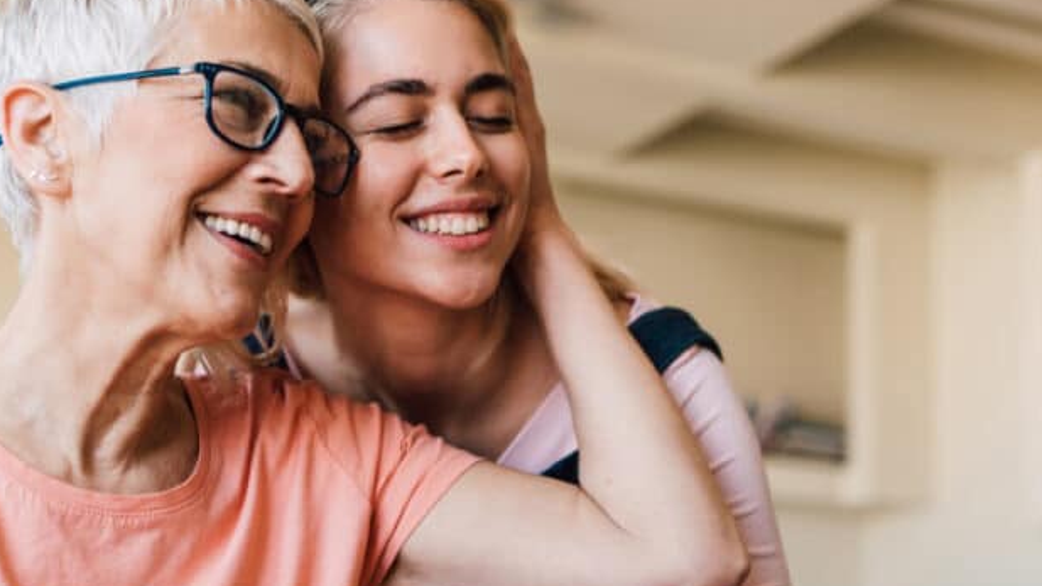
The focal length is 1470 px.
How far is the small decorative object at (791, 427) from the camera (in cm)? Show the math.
Edges: (751, 420), (847, 433)
True span ≈ 35.6 cm
Apparent span = √((847 − 751)² + (433 − 420)²) = 97 px
Distance = focal length × true span ÷ apparent span = 1470 × 35.6 ÷ 97 = 539.5 cm
